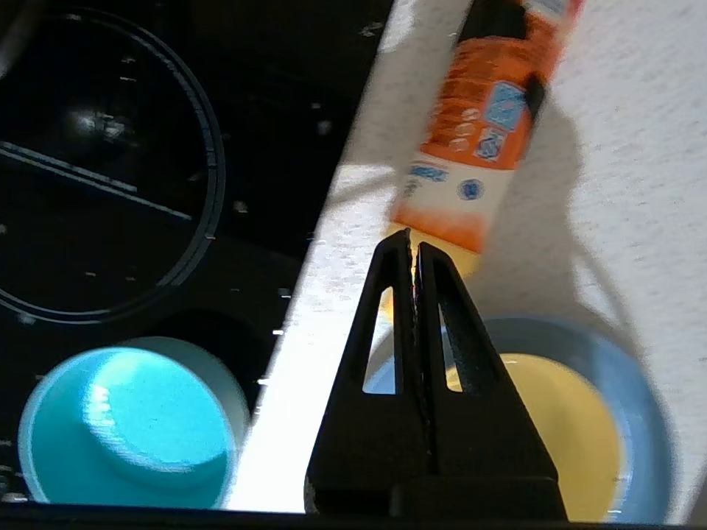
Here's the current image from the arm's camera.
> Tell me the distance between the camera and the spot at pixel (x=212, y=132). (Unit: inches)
11.2
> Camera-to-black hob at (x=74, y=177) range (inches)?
11.6
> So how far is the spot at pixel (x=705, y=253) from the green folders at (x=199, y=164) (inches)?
Can't see any green folders
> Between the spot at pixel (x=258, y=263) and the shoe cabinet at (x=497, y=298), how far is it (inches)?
Not visible
